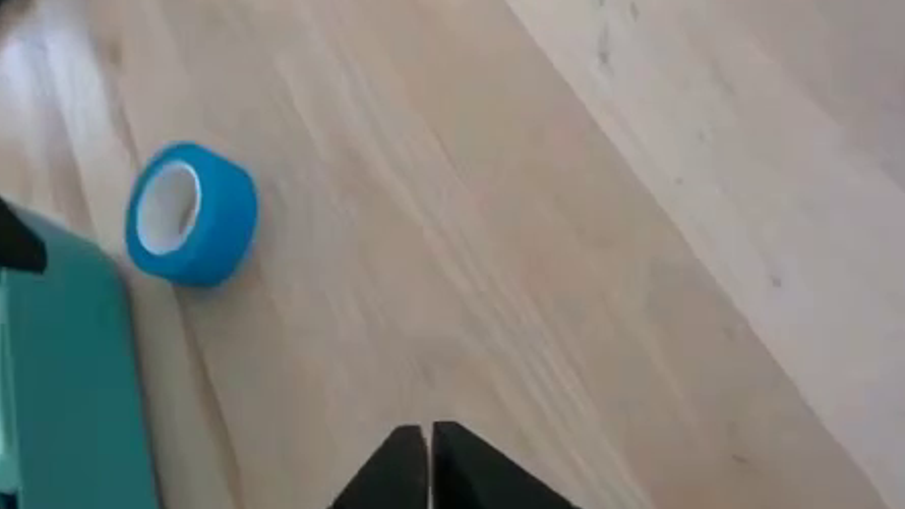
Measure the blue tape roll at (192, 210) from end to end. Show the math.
Physical size ≈ 5.8 cm
Edge pixels: (170, 280), (213, 152)
Size in the image = √((213 - 170)² + (280 - 152)²) = 135 px
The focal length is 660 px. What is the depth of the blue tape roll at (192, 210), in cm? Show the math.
Depth = focal length · physical size / size in the image = 660 · 5.8 / 135 = 28.4 cm
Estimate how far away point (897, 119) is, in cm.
16.9
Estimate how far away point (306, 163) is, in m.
0.284
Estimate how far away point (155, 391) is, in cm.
31.4
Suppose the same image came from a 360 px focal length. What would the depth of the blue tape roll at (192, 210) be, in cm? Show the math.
Depth = focal length · physical size / size in the image = 360 · 5.8 / 135 = 15.5 cm
